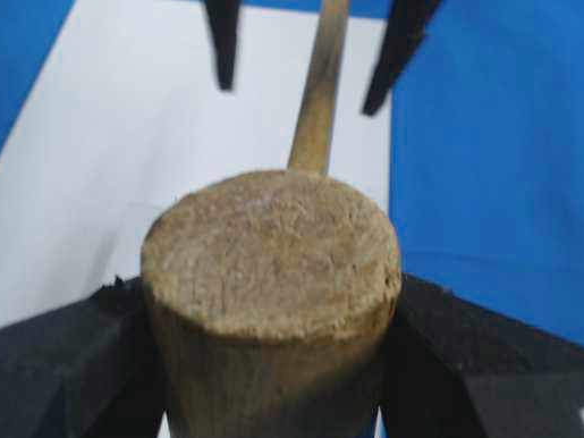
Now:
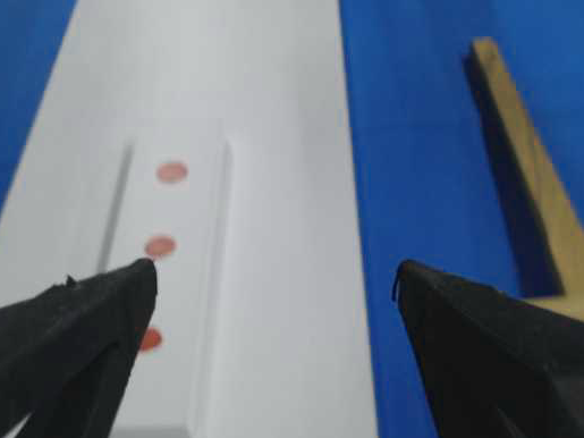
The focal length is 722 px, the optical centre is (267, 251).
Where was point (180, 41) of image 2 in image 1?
[196, 90]
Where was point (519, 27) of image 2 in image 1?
out of view
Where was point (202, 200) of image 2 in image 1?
hidden
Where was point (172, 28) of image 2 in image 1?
[189, 70]
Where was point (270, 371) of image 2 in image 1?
out of view
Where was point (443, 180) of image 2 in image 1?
hidden
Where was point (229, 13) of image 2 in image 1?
[260, 63]
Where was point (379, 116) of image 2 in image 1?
[424, 248]
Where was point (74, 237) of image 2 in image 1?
hidden
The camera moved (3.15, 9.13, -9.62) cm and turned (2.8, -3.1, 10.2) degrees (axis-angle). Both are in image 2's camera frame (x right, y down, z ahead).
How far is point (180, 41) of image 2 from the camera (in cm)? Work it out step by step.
Match in image 1: (196, 90)
Lens distortion: small
Corrected for the turn = (196, 90) rotated by (-2.8, 3.1, -10.2) degrees = (212, 139)
Parallax in y = 139 − 41 = 98 px
Pixels from centre = 139 − 251 = -112 px
Depth = (focal length × move down − pixels from centre × move ahead) ÷ parallax = (722 × 9.13 − (-112) × (-9.62)) ÷ 98 = (6591.86 − 1077.44) ÷ 98 = 5514.42 ÷ 98 = 56.3 cm
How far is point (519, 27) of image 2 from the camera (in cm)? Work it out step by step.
Match in image 1: out of view, so can't triangulate
Depth ≈ 53.8 cm
